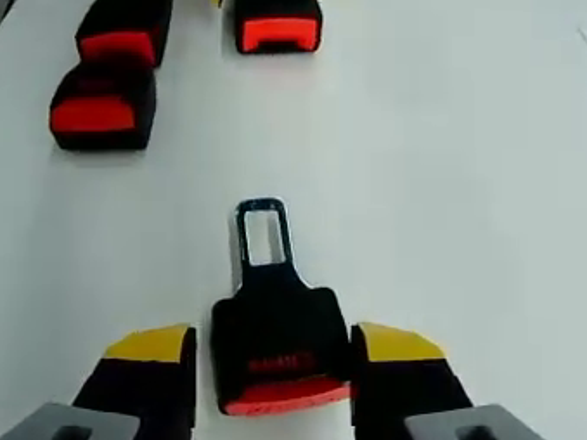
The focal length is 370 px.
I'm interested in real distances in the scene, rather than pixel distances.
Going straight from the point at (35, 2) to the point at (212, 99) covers 20.4 cm.
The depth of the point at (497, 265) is 17.5 cm.
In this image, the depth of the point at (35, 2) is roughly 21.1 cm.
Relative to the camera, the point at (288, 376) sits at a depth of 11.4 cm.
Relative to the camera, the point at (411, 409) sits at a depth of 7.3 cm.
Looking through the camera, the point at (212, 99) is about 19.0 cm away.
